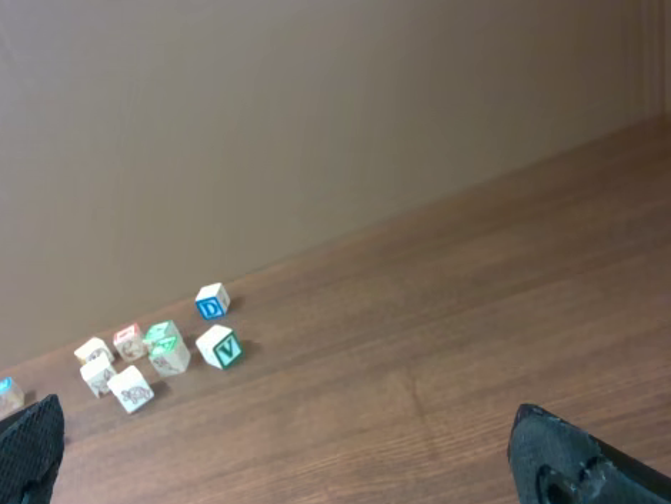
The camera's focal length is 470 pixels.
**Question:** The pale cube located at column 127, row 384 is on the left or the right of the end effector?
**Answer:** left

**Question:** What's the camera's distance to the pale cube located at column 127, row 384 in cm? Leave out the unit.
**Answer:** 44.7

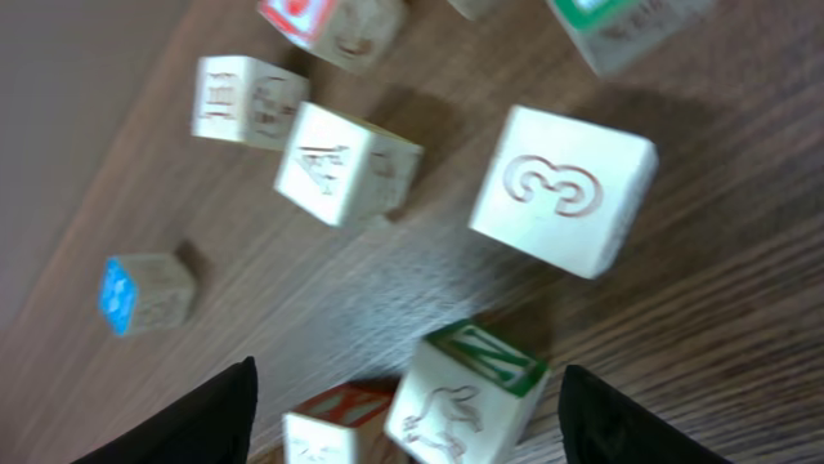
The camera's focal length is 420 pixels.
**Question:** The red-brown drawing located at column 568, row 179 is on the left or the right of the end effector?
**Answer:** right

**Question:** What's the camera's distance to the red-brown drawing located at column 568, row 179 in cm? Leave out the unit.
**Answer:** 9.1

